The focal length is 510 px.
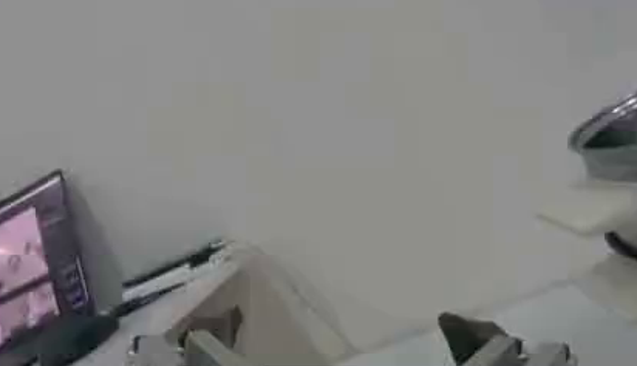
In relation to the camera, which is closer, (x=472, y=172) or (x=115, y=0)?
(x=472, y=172)

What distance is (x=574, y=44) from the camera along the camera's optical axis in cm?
62.2

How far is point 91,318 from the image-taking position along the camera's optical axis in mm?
572

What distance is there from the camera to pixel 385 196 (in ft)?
2.323

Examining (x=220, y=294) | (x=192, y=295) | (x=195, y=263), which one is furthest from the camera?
(x=220, y=294)

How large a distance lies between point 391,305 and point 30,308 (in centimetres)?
59.1

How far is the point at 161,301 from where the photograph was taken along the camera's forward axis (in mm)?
653

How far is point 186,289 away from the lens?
0.652 metres

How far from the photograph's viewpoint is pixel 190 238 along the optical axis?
801 millimetres

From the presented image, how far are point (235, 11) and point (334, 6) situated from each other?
14.8 centimetres

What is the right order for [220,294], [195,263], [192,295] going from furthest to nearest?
[220,294] > [195,263] > [192,295]

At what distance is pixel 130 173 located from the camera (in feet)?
2.705

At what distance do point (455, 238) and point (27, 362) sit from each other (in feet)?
1.908

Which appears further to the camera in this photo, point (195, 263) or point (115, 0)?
point (115, 0)

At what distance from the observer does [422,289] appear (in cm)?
70.4

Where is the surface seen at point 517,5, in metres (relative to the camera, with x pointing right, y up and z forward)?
(0.246, 0.219, 0.635)

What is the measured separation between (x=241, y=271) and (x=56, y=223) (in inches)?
12.98

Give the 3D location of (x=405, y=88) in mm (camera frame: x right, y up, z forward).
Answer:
(117, 125, 685)

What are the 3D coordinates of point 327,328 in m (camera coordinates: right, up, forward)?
(0.013, -0.216, 0.749)

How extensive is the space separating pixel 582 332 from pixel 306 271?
0.369 meters

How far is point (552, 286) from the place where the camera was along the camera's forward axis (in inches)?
25.77

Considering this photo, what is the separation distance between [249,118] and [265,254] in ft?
0.668

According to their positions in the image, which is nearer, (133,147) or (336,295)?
(336,295)
